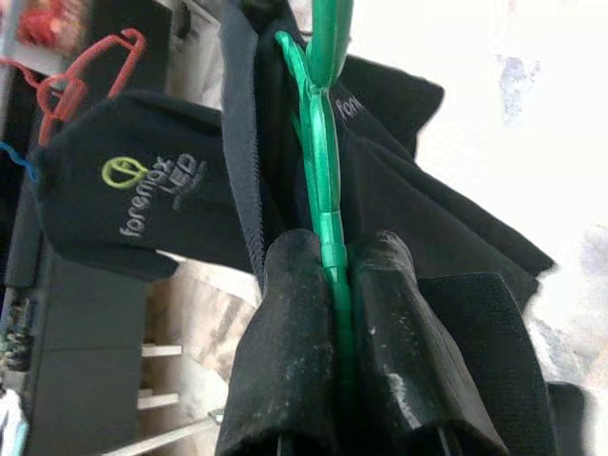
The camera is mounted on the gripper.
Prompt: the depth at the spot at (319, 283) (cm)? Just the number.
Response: 7.1

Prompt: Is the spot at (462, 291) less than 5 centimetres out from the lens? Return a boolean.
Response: false

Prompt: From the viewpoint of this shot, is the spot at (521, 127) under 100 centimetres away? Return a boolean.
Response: true

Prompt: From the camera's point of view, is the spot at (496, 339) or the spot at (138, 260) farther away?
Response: spot at (138, 260)

